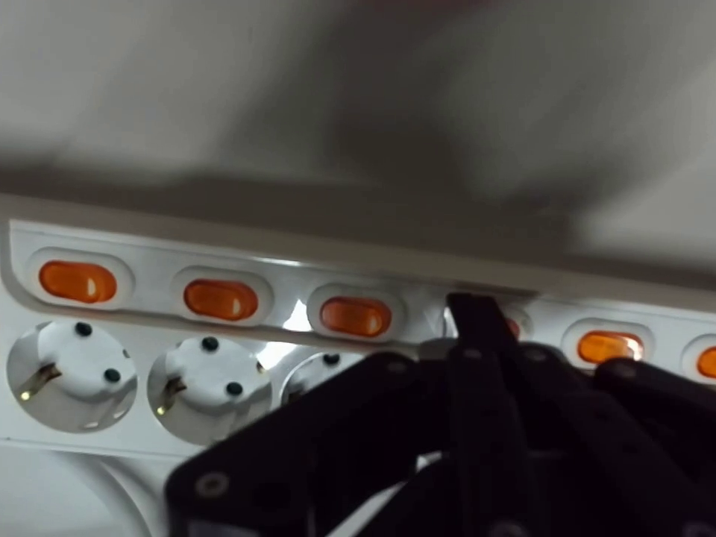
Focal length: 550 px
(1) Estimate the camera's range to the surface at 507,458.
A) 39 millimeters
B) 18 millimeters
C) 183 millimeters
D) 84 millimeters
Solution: D
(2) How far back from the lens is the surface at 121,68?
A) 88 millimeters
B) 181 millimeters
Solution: B
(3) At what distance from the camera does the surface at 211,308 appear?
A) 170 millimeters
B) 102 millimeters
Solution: A
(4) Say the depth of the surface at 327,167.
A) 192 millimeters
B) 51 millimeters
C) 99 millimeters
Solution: A
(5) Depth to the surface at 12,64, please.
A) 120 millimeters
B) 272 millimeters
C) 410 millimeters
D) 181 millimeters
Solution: D
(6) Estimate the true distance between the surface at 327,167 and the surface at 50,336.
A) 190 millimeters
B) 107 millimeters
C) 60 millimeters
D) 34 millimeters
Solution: B
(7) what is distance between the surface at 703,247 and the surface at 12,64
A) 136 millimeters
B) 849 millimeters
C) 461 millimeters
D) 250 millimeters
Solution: D
